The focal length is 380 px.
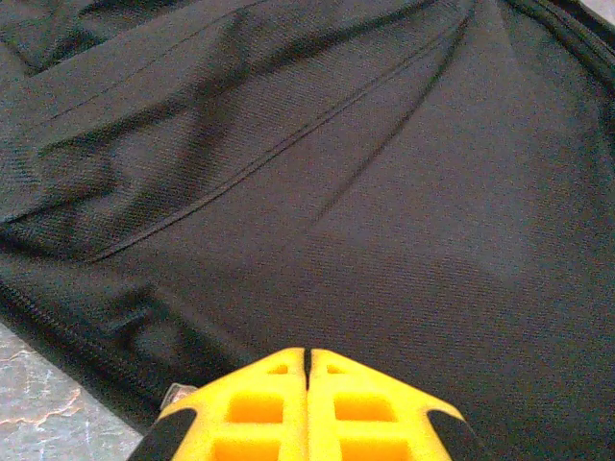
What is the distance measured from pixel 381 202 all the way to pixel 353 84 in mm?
67

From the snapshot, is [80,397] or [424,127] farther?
[80,397]

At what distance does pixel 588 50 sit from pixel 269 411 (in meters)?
0.255

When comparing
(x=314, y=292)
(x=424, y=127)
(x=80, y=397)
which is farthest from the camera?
(x=80, y=397)

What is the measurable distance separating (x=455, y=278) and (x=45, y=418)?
9.05 inches

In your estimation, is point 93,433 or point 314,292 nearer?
point 314,292

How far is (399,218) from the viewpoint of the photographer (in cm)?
16.8

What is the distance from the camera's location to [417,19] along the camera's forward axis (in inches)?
7.80

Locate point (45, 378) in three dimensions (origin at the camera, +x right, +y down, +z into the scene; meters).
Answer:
(-0.154, 0.088, 0.215)

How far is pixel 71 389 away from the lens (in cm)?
21.3

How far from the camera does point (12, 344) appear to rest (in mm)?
223

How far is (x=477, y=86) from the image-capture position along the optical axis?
19.3 centimetres

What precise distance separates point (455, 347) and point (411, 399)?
0.096 metres

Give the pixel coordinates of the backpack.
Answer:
(384,192)

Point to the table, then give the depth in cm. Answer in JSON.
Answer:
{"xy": [38, 418], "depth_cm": 20.7}

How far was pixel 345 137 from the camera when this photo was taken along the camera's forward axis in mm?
185

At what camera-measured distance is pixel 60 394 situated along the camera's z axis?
21.2 centimetres

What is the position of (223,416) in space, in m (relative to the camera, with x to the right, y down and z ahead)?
(-0.015, 0.033, 0.065)

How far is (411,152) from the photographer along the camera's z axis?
181 mm
